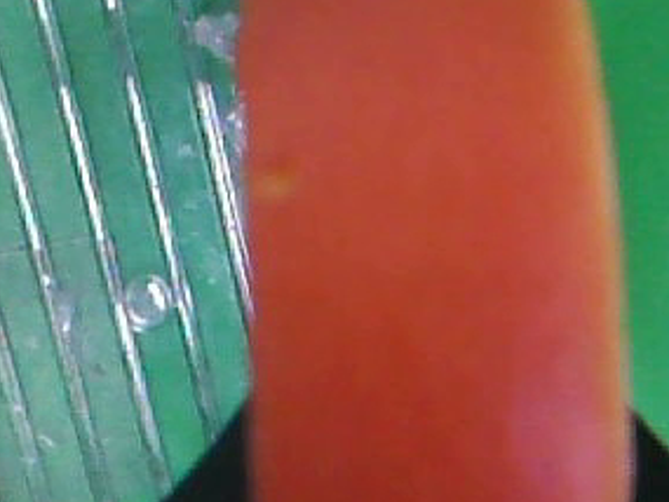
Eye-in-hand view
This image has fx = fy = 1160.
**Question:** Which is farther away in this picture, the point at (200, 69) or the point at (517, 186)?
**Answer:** Seen from the camera, of the point at (200, 69) and the point at (517, 186) the further one is the point at (200, 69).

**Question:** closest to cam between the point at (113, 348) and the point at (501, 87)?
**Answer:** Between the point at (113, 348) and the point at (501, 87), the one more in the foreground is the point at (501, 87).

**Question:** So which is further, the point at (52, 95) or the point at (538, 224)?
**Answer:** In terms of distance to the camera, between the point at (52, 95) and the point at (538, 224) the larger belongs to the point at (52, 95).

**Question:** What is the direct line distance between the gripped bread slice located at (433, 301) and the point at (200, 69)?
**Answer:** distance from the gripped bread slice located at (433, 301) to the point at (200, 69) is roughly 137 mm

